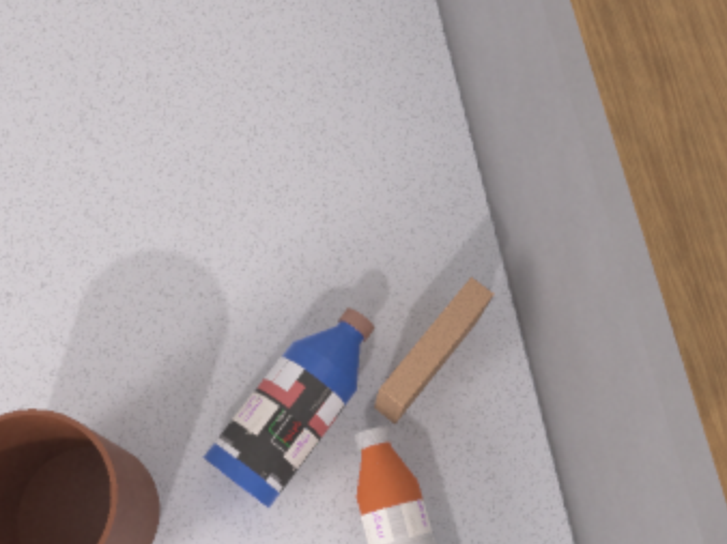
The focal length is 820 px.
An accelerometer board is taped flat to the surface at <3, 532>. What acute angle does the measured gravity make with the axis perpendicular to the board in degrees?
89 degrees
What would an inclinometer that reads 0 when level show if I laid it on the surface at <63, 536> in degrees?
0 degrees
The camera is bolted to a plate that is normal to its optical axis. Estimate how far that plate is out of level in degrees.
20 degrees
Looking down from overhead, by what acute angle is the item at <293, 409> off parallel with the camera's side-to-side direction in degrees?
54 degrees
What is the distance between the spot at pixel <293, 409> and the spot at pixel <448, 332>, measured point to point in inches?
5 inches
